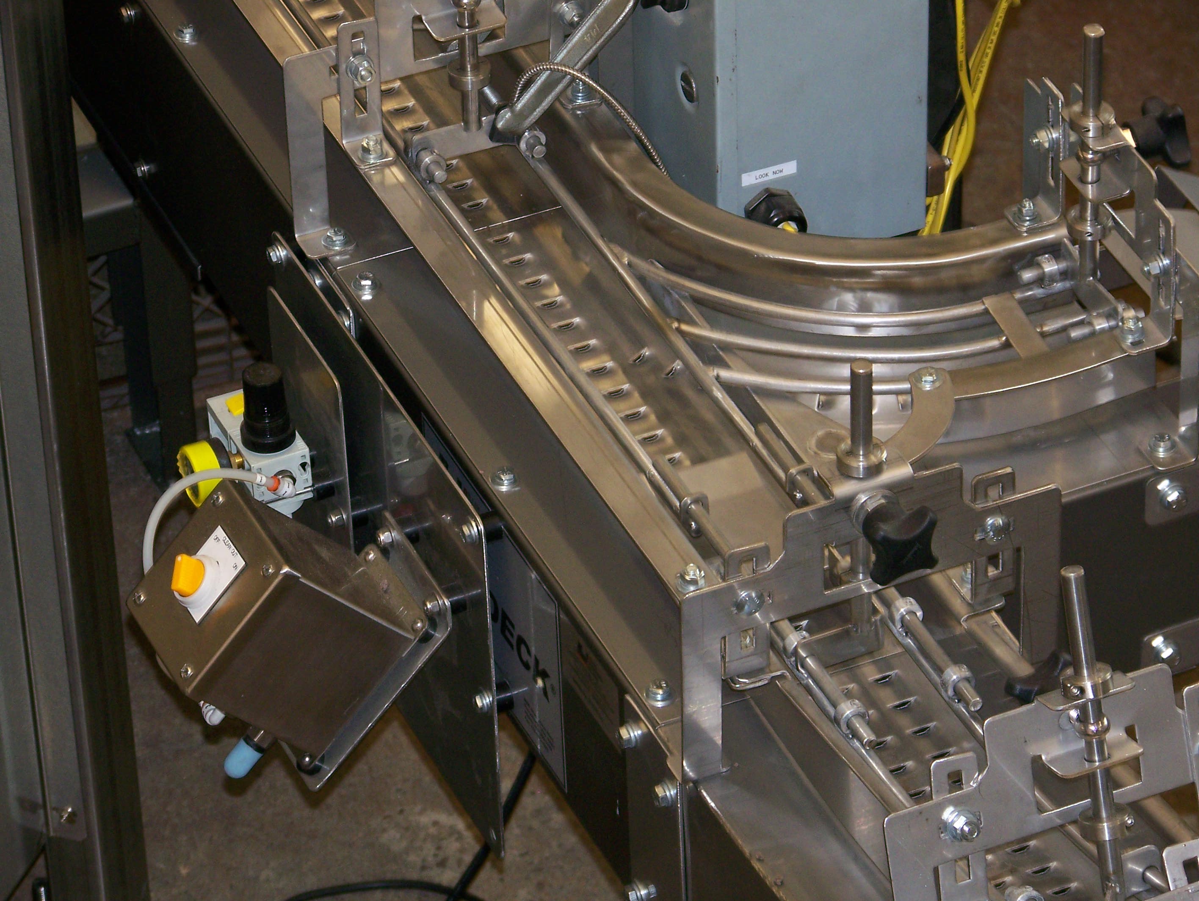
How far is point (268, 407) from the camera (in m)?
3.76
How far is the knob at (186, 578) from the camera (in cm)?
350.3
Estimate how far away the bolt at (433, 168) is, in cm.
376.5
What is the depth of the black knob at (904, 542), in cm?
324.6
